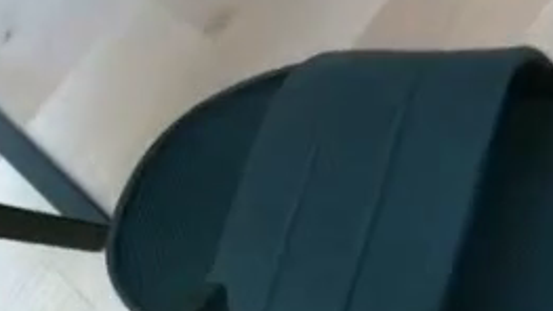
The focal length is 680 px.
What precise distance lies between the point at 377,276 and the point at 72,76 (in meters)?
0.178

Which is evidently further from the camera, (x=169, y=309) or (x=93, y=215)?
(x=93, y=215)

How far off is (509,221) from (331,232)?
0.045m

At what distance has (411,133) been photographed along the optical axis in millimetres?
150

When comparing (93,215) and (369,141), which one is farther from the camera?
(93,215)

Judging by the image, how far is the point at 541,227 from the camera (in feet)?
0.513

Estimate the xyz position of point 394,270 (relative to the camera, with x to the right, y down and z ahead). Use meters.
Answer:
(0.025, 0.024, 0.141)

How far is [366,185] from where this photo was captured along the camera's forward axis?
151 mm

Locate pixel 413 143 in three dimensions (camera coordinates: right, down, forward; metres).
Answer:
(0.030, -0.003, 0.148)

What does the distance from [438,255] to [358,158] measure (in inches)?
1.22

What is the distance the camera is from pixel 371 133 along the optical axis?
0.156 m

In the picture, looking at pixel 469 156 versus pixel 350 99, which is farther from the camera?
pixel 350 99

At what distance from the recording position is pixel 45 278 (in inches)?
10.03

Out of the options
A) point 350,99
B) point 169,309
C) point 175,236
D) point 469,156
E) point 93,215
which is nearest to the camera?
point 169,309

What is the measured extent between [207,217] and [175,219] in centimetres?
1.1

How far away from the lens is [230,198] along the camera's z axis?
19.3 cm

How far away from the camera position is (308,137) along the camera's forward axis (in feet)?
0.549

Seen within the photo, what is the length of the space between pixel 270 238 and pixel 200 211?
0.130 feet

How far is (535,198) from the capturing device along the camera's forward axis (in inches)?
6.24

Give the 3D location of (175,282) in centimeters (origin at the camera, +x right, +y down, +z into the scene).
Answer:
(-2.7, 3.5, 19.4)

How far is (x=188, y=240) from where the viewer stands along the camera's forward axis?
19.6 cm

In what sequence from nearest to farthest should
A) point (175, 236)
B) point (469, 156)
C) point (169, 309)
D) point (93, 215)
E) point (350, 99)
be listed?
point (169, 309)
point (469, 156)
point (350, 99)
point (175, 236)
point (93, 215)

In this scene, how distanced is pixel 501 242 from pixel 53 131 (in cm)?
18.3
